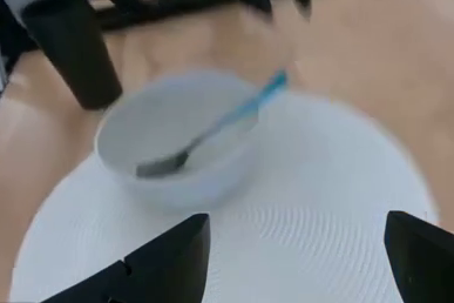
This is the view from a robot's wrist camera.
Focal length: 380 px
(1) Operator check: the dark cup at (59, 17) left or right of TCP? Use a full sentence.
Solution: To bring the tool in line with the dark cup at (59, 17), nudge it left.
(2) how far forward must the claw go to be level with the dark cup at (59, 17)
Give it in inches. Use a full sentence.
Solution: Depth-wise, along the approach, the dark cup at (59, 17) lies in front of the fingers by 13.0 inches.
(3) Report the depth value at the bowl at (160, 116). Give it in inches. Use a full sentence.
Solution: The distance between the lens and the bowl at (160, 116) is 15.4 inches.
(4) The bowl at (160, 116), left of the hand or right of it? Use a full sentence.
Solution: Horizontally, the bowl at (160, 116) is offset from the gripper to the left.
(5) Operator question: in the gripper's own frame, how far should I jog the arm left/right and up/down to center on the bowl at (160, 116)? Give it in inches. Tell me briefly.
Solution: Move the gripper 4.5 inches left and 1.5 inches down.
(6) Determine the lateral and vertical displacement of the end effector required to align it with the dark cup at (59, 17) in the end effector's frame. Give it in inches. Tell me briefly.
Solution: You'd move 8.7 inches left and 2.3 inches up.
